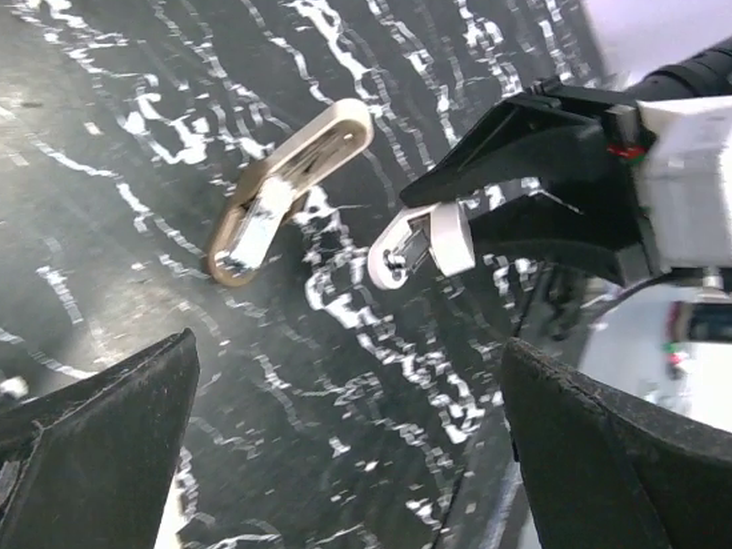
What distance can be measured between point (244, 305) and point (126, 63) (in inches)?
5.08

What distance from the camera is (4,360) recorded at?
7.79 inches

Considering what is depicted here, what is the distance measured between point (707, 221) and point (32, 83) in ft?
0.84

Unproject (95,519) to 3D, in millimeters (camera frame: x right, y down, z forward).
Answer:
(-48, 43, 89)

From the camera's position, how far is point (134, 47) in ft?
0.78

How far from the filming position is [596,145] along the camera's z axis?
20.9 centimetres

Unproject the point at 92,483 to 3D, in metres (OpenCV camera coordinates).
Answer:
(-0.048, 0.036, 0.089)

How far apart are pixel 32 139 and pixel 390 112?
229 millimetres

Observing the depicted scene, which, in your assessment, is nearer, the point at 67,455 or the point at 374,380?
the point at 67,455

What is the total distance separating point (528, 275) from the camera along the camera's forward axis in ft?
1.67

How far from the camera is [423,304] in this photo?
388 mm

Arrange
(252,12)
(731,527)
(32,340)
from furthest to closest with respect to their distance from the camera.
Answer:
(252,12) > (32,340) > (731,527)

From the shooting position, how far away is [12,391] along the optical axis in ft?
0.65

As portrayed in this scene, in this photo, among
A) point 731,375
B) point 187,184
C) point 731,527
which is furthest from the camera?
point 731,375

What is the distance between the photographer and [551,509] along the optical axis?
10.9 centimetres

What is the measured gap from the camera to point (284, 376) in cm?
29.5

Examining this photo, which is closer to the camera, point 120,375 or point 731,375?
point 120,375

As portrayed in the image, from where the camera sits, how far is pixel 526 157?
0.24 metres

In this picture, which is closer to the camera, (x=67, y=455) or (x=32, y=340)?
(x=67, y=455)

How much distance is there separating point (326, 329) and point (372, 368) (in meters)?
0.05

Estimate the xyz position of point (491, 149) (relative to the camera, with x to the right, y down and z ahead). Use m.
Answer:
(0.066, -0.066, 0.279)

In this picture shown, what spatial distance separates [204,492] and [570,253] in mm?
216

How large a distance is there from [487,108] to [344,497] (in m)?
0.34
